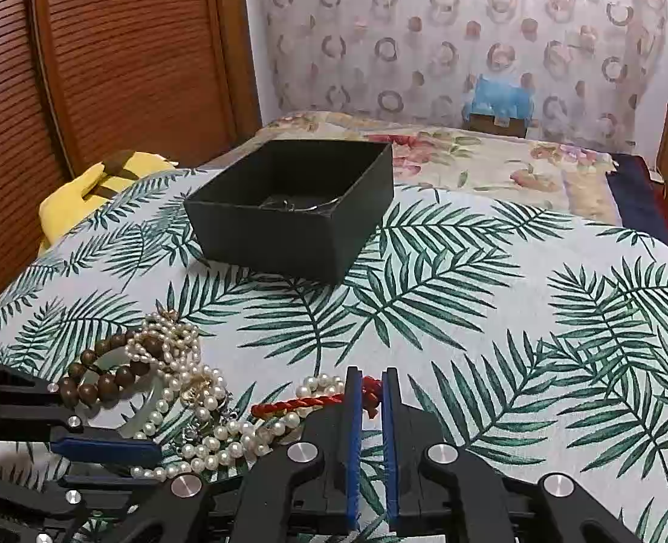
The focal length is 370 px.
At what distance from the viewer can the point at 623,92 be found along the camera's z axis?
53.00 inches

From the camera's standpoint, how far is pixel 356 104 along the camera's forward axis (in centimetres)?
209.9

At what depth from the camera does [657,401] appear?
141 millimetres

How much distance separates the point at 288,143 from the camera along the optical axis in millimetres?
342

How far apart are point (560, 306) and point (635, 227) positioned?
0.825 m

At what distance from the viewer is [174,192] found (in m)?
0.435

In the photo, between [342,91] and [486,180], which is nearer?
[486,180]

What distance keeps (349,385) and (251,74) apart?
2.417 metres

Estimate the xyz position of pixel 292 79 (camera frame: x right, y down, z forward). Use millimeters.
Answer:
(-283, -1214, 2133)

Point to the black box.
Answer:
[301, 207]

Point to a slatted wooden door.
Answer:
(42,92)

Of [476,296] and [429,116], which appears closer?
[476,296]

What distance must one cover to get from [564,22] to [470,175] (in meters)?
1.293

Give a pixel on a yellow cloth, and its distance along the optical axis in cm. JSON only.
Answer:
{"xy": [87, 200], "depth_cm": 64.7}

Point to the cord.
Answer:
[314, 401]

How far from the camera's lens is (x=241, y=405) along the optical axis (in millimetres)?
190

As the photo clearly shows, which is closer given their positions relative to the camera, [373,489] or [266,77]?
[373,489]

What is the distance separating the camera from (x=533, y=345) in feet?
0.629

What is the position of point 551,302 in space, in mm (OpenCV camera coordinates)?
(142, 19, 215)

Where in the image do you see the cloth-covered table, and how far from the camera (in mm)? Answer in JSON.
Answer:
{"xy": [555, 334], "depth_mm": 195}

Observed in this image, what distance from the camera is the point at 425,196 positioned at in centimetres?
33.1

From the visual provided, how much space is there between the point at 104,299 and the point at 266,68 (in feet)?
7.494
